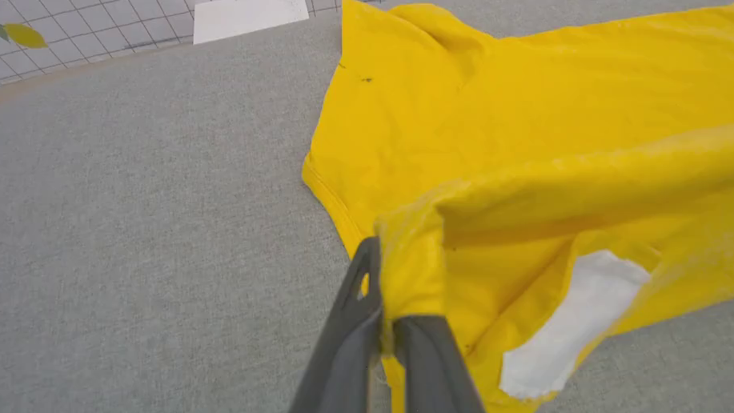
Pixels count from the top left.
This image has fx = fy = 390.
Q: How far apart are the white square-grid sheet at (x=63, y=3) and point (x=475, y=166) in real space, point to point? Round it.
A: That's roughly 86 centimeters.
Q: How far apart are point (x=89, y=136) and point (x=226, y=99) in real space, point to point? Round it.
A: That's roughly 11 centimeters.
Q: How far apart are point (x=416, y=299) and point (x=292, y=68) in real space, point to point? Round it.
A: That's roughly 29 centimeters.
Q: How far apart are point (x=613, y=282) and point (x=423, y=81) in real space, point to point? Round it.
A: That's roughly 20 centimeters.
Q: Is it point (x=226, y=99) or the white square-grid sheet at (x=63, y=3) that's farther from the camera?
A: The white square-grid sheet at (x=63, y=3), I'd say.
